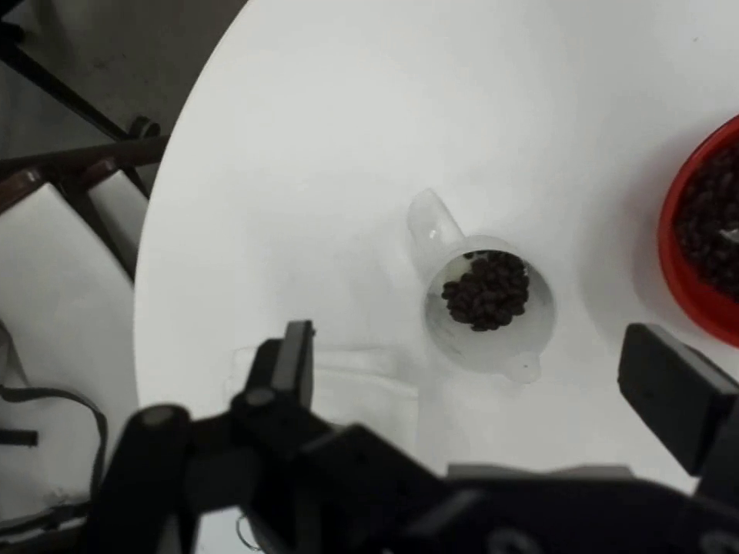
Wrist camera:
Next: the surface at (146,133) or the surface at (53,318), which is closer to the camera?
The surface at (53,318).
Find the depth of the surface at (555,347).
Roughly 43.6 centimeters.
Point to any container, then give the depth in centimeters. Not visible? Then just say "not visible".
(496,342), 44.3 centimeters
